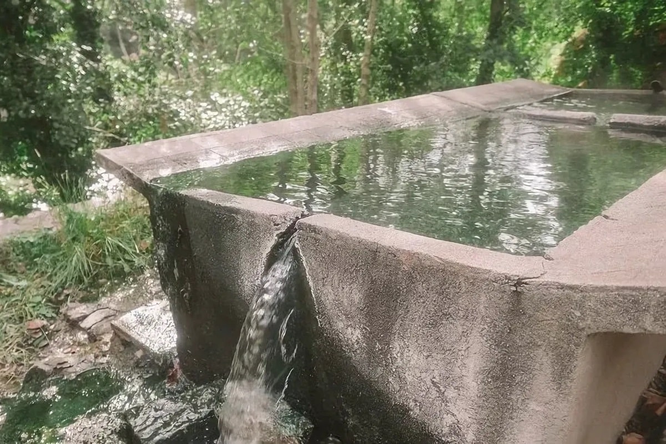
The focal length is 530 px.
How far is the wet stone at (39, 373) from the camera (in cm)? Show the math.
Opposite edges: (22, 384), (49, 364)
True size ≈ 23.2 cm
Apparent size = √((49 − 22)² + (384 − 364)²) = 34 px
Depth = focal length × true size / apparent size = 530 × 23.2 / 34 = 361.6 cm
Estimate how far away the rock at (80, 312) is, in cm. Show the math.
Opposite edges: (63, 309), (96, 309)
True size ≈ 26.8 cm
Apparent size = 96 − 63 = 33 px
Depth = focal length × true size / apparent size = 530 × 26.8 / 33 = 430.4 cm
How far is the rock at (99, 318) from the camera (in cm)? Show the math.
Opposite edges: (79, 326), (111, 309)
True size ≈ 29.0 cm
Apparent size = √((111 − 79)² + (326 − 309)²) = 36 px
Depth = focal length × true size / apparent size = 530 × 29.0 / 36 = 426.9 cm
